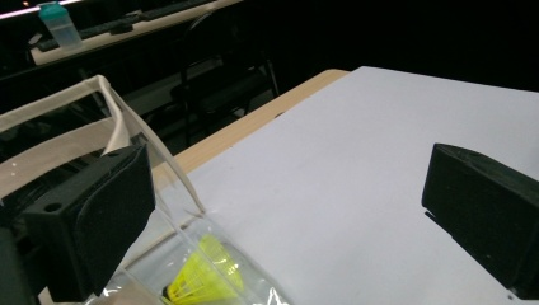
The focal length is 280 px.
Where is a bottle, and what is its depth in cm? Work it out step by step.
Position in the image: (62, 29)
Edges: (49, 32), (70, 18)
Apparent span = sqrt((70 - 49)^2 + (32 - 18)^2) = 25 px
Actual span ≈ 9.1 cm
Distance from the camera = focal length * actual span / apparent span = 280 * 9.1 / 25 = 101.9 cm
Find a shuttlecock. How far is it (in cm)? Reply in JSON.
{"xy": [200, 277], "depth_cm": 28.5}
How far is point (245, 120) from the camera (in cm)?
58.8
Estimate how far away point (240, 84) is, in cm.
129.7
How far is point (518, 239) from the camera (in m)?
0.062
